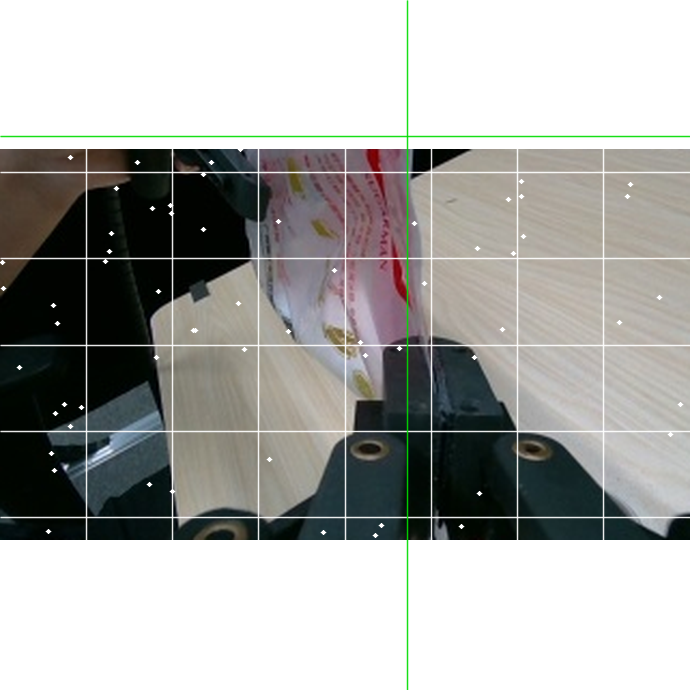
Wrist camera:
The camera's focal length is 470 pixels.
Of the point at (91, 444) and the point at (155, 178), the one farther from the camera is the point at (91, 444).
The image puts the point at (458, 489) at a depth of 8 centimeters.
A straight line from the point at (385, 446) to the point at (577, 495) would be 3 centimeters long.
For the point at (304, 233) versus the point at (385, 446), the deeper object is the point at (304, 233).
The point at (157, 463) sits 129 centimeters from the camera.
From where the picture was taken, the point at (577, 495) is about 6 centimeters away.
